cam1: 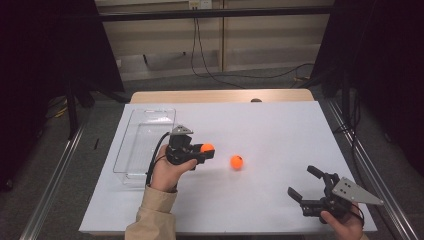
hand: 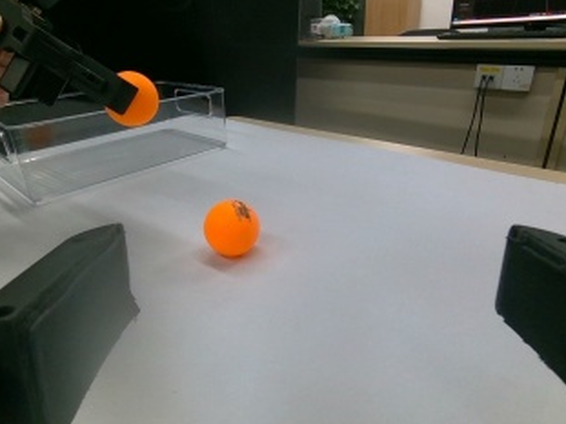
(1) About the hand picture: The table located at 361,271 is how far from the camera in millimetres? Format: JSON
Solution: {"answer_mm": 265}
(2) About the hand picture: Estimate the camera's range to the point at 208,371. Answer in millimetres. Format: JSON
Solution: {"answer_mm": 193}
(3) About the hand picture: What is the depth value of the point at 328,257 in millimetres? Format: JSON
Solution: {"answer_mm": 283}
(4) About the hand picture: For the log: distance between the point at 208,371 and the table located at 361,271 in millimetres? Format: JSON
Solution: {"answer_mm": 120}
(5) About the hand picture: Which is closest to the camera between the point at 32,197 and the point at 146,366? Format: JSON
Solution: {"answer": "point at 146,366"}
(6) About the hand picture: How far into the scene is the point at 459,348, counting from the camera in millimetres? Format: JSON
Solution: {"answer_mm": 202}
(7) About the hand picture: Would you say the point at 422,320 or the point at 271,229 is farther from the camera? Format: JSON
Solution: {"answer": "point at 271,229"}
